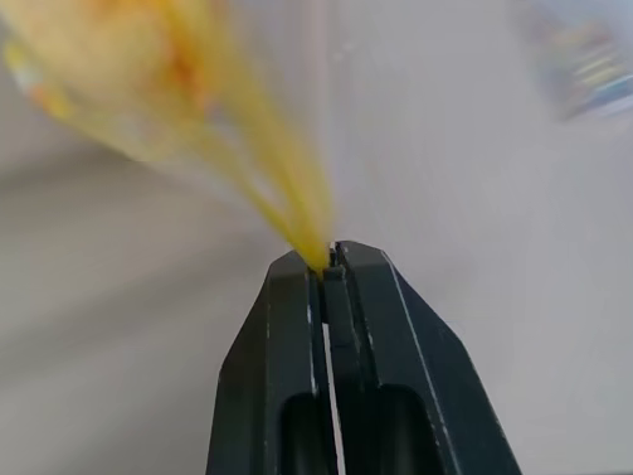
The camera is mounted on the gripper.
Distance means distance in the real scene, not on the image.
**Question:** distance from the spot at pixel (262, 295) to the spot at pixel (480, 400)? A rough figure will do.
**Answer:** approximately 3 cm

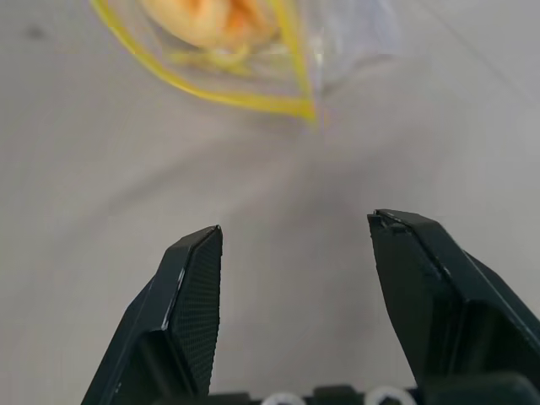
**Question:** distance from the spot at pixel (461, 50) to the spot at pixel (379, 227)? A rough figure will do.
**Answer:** approximately 19 cm

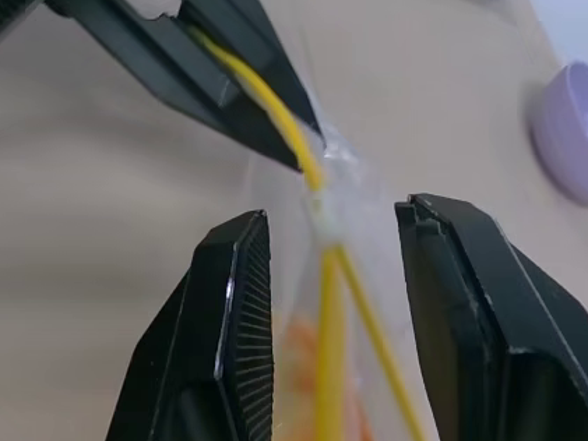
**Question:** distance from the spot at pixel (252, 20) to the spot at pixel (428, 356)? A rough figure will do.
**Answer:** approximately 10 cm

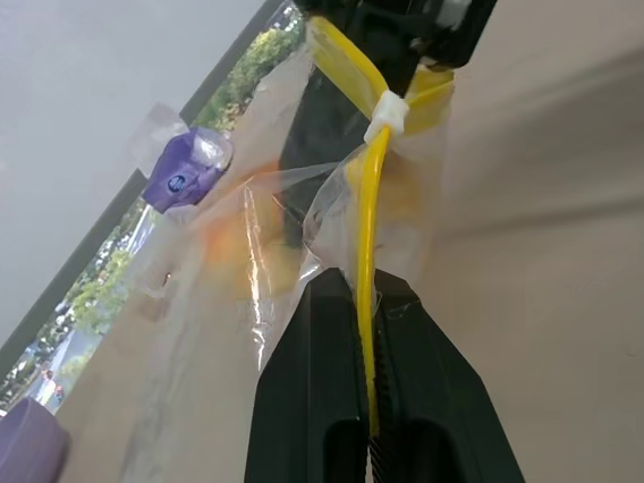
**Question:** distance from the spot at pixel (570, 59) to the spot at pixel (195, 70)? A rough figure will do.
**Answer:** approximately 83 cm

